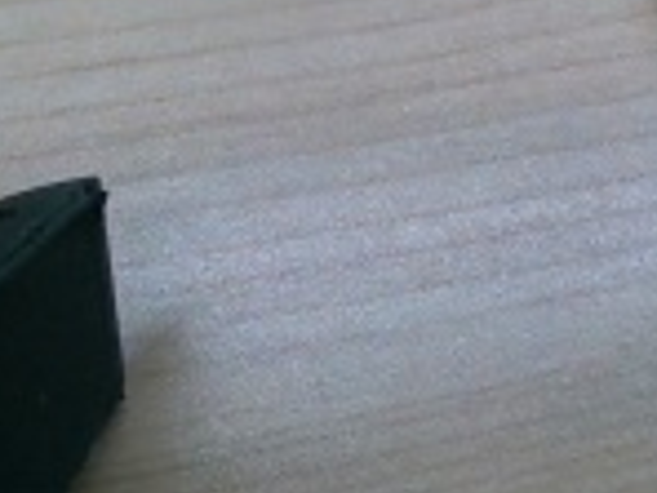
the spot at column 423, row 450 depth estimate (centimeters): 10.0
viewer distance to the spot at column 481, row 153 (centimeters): 11.3
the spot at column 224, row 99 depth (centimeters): 11.9
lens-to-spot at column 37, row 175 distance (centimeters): 11.7
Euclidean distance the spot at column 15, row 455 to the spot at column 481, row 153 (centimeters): 6.1
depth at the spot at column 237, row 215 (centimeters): 11.2
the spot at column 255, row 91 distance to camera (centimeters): 11.9
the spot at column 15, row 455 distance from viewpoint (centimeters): 7.7
